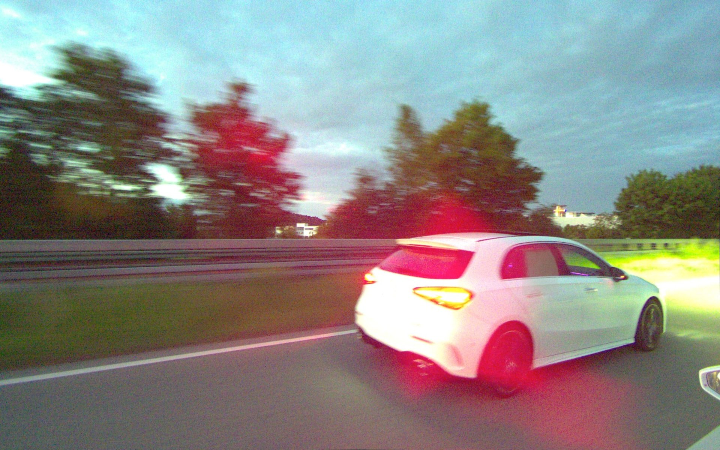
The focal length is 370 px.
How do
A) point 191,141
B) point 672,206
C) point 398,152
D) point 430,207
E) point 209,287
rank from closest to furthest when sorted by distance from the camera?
point 209,287, point 191,141, point 398,152, point 430,207, point 672,206

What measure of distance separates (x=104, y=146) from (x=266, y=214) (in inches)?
324

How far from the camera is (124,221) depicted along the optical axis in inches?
675

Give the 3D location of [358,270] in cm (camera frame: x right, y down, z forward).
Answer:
(-3, 31, 281)

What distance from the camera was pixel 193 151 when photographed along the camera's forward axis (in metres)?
21.5

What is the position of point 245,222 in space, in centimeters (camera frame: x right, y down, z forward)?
(-627, -29, 1976)

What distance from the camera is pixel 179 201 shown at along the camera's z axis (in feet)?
66.0

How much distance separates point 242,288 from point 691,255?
62.2 ft

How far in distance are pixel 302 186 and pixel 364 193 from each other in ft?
15.9

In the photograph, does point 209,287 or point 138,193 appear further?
point 138,193

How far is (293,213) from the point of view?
2156 centimetres

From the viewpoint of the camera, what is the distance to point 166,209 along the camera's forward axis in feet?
61.5

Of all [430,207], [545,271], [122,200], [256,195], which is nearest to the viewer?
[545,271]

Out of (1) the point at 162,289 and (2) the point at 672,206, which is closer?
(1) the point at 162,289

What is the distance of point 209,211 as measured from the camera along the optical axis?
19.0 m

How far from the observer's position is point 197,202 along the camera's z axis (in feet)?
63.0

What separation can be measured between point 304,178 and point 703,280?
17.8m

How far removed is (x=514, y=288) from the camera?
3.38 metres

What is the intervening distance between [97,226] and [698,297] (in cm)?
2155

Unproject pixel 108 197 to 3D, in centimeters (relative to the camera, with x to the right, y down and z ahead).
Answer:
(-1166, -135, 1693)

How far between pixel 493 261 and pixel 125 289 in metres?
5.86

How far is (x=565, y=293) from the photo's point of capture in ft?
12.2

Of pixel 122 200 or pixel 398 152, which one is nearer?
pixel 122 200
